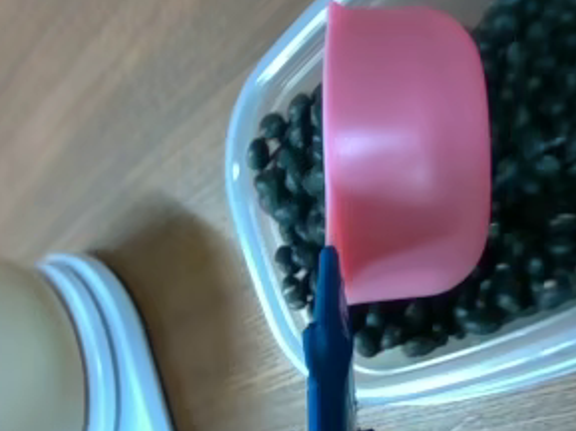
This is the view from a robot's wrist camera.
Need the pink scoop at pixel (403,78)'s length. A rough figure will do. Approximately 6 cm.
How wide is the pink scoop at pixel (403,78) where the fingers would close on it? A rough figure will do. Approximately 3 cm.
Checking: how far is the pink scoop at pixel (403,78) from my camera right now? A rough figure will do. Approximately 13 cm.
